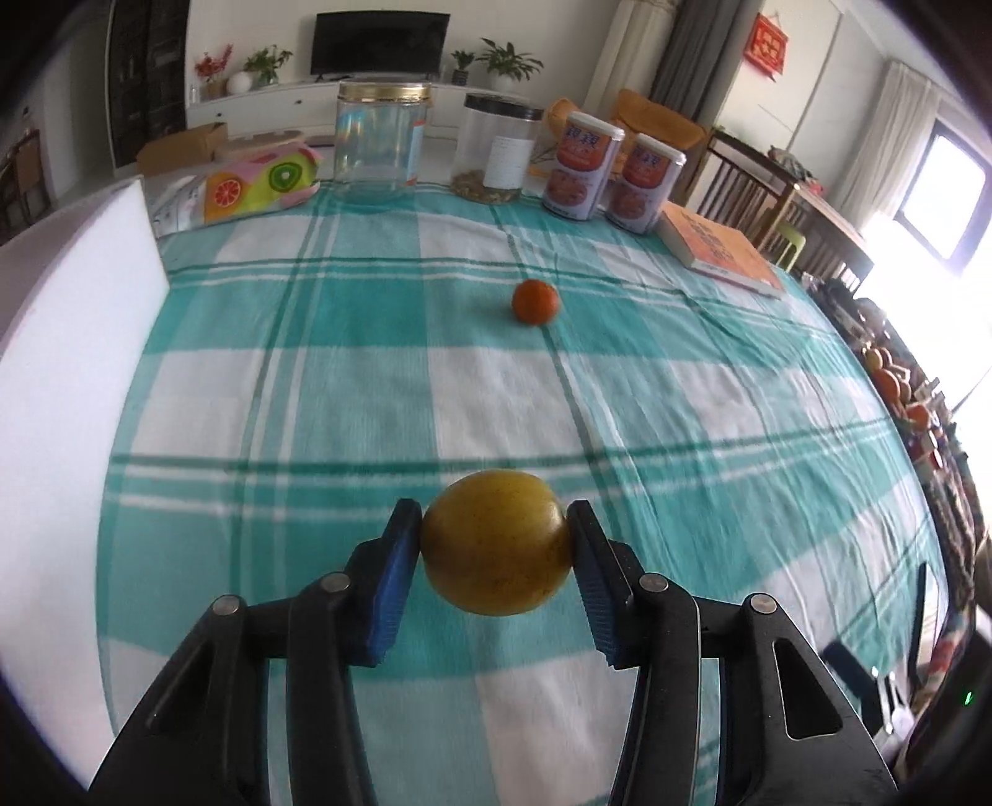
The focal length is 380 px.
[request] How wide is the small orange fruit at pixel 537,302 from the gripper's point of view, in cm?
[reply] 3.2
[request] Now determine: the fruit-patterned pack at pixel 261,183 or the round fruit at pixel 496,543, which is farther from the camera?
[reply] fruit-patterned pack
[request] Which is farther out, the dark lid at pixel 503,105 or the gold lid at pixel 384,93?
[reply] dark lid
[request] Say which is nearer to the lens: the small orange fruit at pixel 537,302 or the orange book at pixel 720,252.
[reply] small orange fruit
